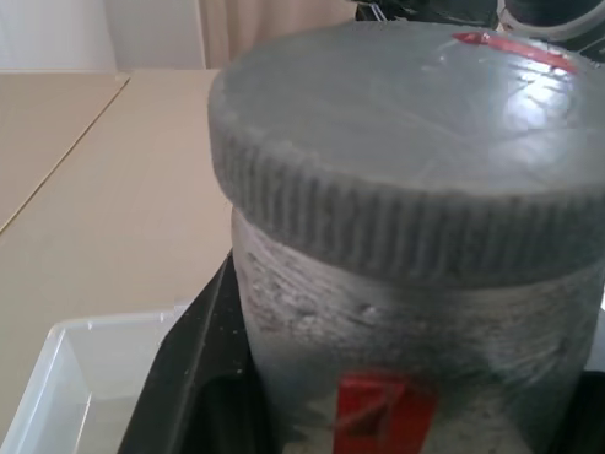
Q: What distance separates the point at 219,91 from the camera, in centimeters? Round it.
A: about 6 centimeters
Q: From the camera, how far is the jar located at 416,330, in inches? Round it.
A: about 2 inches
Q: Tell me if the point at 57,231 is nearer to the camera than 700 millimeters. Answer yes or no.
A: yes
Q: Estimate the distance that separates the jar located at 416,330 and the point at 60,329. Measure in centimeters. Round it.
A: about 23 centimeters
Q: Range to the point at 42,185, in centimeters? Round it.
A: about 45 centimeters
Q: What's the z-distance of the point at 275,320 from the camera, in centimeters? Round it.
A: about 6 centimeters
